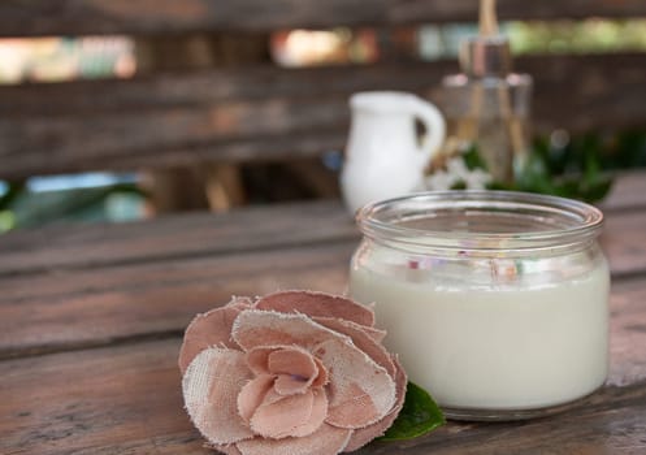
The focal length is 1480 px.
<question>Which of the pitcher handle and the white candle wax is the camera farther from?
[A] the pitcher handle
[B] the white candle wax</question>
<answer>[A]</answer>
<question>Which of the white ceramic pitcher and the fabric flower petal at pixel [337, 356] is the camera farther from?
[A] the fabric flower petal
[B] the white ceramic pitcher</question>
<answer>[B]</answer>
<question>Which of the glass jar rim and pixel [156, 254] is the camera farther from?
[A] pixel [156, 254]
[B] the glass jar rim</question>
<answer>[A]</answer>
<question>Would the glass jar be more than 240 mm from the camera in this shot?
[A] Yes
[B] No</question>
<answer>[A]</answer>
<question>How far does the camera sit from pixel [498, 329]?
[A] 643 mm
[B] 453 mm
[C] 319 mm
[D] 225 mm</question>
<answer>[B]</answer>
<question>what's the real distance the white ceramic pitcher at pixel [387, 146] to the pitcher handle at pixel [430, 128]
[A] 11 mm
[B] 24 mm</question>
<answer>[B]</answer>
